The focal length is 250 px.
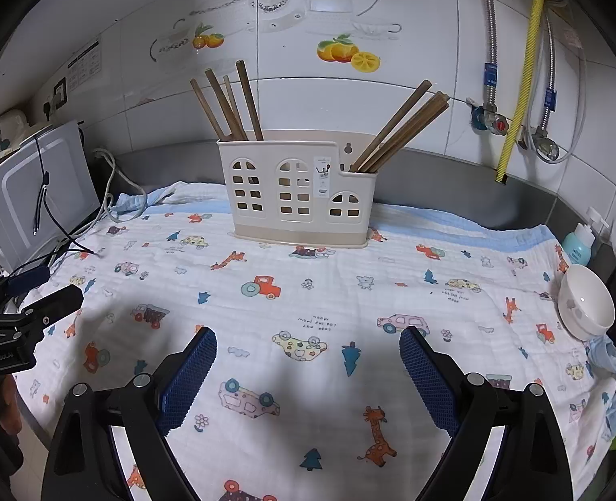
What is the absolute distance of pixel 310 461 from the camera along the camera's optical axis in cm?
13.2

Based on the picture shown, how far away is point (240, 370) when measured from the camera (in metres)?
0.193

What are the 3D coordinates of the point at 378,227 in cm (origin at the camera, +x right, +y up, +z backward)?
(10.8, 3.6, -37.4)

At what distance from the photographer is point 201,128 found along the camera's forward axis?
0.403 m

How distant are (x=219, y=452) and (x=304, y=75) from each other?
1.582 ft

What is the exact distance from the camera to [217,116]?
1.267 ft

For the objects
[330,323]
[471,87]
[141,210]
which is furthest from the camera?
[141,210]

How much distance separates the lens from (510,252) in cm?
32.8

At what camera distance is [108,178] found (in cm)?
44.0

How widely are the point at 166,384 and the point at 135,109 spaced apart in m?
0.573

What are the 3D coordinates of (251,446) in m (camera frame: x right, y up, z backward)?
(-0.042, -0.146, -0.140)

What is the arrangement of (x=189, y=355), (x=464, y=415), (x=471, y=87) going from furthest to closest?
1. (x=471, y=87)
2. (x=189, y=355)
3. (x=464, y=415)

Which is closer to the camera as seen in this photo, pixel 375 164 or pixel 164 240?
pixel 375 164

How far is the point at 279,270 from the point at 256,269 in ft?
0.093

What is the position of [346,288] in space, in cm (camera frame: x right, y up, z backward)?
(4.3, -4.2, -27.3)

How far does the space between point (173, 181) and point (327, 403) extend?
19.09 inches

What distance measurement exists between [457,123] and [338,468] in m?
0.487

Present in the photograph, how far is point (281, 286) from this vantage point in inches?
10.78

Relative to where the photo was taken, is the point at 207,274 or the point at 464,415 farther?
the point at 207,274

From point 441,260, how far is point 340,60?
0.342m

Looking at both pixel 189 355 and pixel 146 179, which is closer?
pixel 189 355

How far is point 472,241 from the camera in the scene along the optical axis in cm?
35.1

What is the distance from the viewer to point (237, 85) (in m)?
0.348
